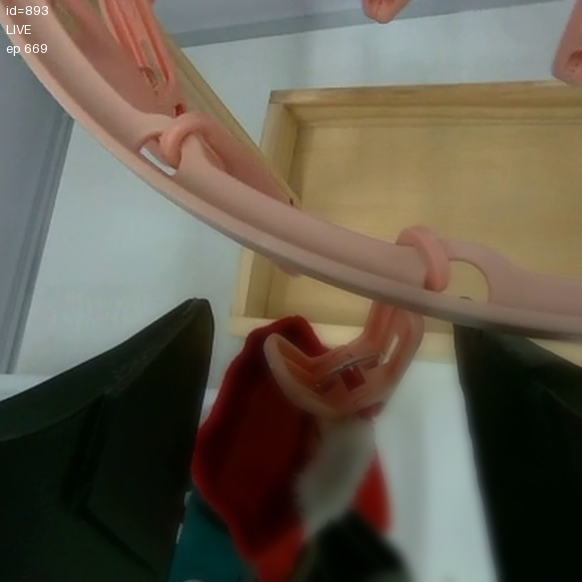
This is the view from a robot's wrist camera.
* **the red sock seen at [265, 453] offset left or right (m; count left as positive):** +0.018
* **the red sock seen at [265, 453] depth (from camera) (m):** 0.165
